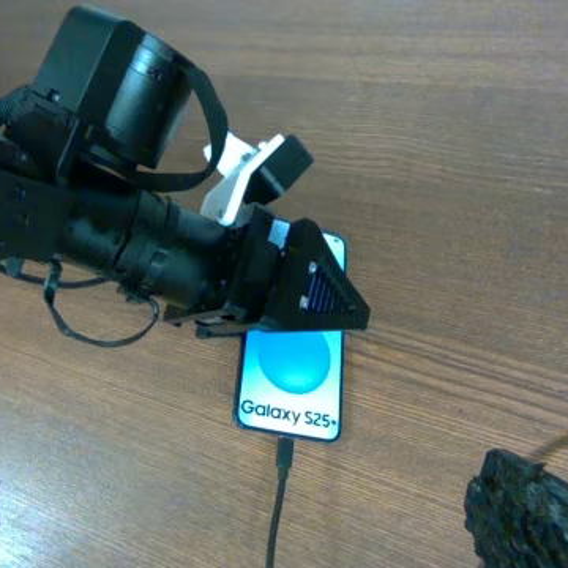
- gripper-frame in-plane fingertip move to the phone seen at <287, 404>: 3.6 centimeters to the right, then 15.7 centimeters down
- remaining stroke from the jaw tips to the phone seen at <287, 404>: 22.1 centimeters
